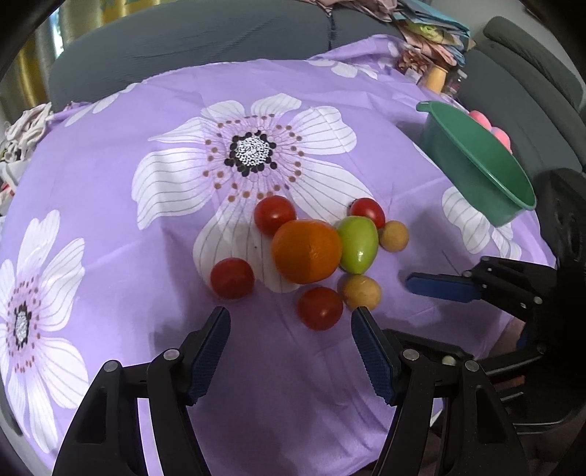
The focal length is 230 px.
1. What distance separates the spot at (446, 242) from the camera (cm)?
17.9
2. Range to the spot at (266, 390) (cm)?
11.2
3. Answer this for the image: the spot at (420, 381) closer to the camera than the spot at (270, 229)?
Yes.
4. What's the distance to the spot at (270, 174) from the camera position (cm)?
19.1
